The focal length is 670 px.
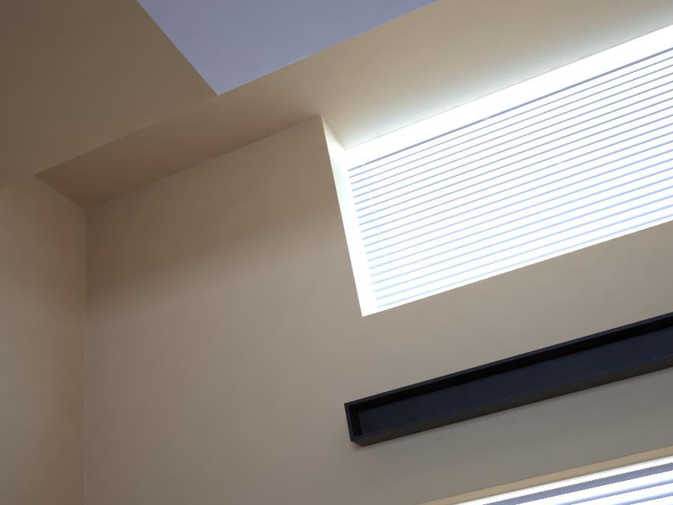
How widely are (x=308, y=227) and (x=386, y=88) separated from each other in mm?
1152

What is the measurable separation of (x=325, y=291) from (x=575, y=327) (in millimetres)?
1528

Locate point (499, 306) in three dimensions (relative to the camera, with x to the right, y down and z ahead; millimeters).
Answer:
(932, 311, 3856)

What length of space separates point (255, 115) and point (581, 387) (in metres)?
2.83

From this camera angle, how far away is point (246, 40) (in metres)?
2.74

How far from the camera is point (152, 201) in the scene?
5200 mm

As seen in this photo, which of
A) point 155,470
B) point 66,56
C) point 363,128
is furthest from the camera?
point 363,128

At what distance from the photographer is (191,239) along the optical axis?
490cm

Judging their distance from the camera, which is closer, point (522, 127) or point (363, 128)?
point (522, 127)

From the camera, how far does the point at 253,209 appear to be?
4.80 meters

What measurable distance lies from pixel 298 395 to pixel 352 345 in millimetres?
451

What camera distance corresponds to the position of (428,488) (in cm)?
359

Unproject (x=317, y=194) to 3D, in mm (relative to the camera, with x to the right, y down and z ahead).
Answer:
(-134, -399, 4649)

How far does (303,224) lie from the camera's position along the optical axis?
15.1 ft

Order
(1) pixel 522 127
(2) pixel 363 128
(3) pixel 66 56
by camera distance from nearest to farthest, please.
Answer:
(3) pixel 66 56, (1) pixel 522 127, (2) pixel 363 128

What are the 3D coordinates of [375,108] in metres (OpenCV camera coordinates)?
(0.28, -1.05, 4.95)

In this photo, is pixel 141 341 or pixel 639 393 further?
pixel 141 341

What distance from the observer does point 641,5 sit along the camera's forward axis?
14.8 ft

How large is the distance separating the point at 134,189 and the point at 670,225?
3793mm

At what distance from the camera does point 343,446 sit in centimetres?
385

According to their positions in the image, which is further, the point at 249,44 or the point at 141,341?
the point at 141,341

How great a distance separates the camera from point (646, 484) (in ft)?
11.6

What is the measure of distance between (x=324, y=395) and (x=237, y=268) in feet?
3.77
